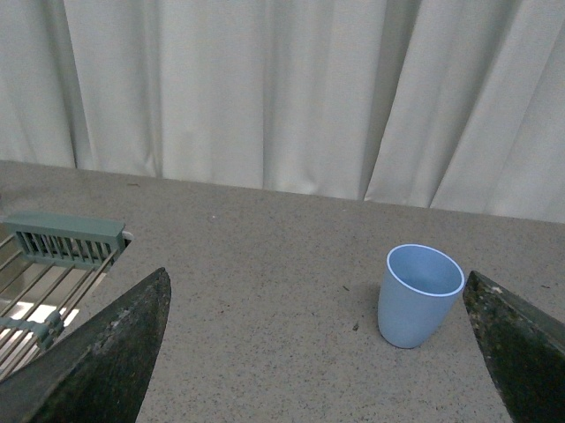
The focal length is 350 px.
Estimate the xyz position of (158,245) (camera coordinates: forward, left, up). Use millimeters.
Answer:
(538, 188, -44)

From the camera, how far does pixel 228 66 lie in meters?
0.579

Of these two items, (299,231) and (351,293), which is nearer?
(351,293)

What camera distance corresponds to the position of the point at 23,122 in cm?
68.7

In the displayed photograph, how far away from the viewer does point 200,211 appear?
61.9 cm

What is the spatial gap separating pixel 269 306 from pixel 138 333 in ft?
1.231

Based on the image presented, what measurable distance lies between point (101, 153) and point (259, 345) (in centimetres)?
52.8

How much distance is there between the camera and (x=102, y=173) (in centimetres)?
72.2

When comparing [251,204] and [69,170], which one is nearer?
[251,204]

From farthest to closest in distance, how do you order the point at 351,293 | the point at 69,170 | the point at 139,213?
the point at 69,170, the point at 139,213, the point at 351,293

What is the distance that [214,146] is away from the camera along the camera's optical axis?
666 millimetres

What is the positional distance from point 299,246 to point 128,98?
1.360ft

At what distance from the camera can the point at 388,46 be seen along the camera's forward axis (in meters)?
0.549

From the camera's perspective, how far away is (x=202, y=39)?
56.7 cm

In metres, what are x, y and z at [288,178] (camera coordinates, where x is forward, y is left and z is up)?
(0.688, -0.013, 0.074)

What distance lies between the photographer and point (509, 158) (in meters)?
0.602

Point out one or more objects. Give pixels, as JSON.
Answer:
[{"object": "grey-green wire dish rack", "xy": [51, 263]}]

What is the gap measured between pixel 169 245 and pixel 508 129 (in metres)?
0.570
